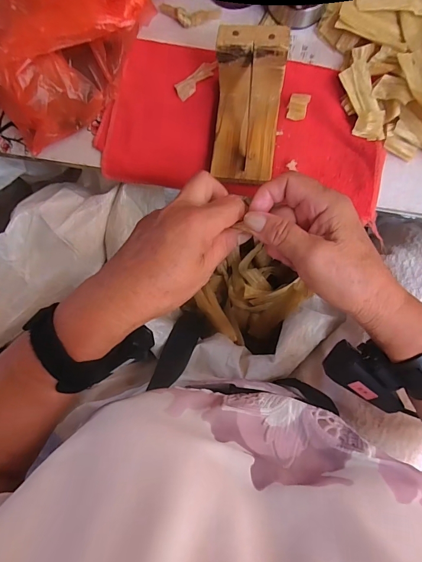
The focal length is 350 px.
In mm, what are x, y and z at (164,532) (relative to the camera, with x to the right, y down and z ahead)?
(-22, 115, 159)

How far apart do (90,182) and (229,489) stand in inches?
16.13

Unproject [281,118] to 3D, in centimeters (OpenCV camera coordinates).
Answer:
(7.1, -16.4, 35.1)

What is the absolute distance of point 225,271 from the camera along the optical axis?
1.676 feet

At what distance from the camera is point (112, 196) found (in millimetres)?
397

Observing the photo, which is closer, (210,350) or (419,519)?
(419,519)

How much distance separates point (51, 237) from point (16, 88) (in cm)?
14.4

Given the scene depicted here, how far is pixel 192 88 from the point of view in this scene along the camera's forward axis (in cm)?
36.0

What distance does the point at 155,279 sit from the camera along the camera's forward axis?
0.241 m

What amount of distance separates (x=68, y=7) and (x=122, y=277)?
0.850 ft

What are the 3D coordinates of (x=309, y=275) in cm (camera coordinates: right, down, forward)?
(6.8, -0.4, 23.9)

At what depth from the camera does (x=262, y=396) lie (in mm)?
284

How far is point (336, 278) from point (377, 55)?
0.251 metres

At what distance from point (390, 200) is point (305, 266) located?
166 mm

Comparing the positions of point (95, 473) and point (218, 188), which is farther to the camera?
point (218, 188)

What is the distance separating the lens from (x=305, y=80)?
347 millimetres

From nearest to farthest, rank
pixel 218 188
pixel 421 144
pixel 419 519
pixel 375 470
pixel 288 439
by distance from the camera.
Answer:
pixel 419 519 → pixel 375 470 → pixel 288 439 → pixel 218 188 → pixel 421 144

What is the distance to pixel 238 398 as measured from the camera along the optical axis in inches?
11.19

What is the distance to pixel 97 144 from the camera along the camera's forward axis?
377 mm

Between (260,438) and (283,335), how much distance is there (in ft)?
0.550

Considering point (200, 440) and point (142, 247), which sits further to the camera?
point (142, 247)

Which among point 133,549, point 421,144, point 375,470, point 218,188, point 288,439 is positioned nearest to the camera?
point 133,549

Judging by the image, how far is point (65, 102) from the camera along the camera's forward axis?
339mm
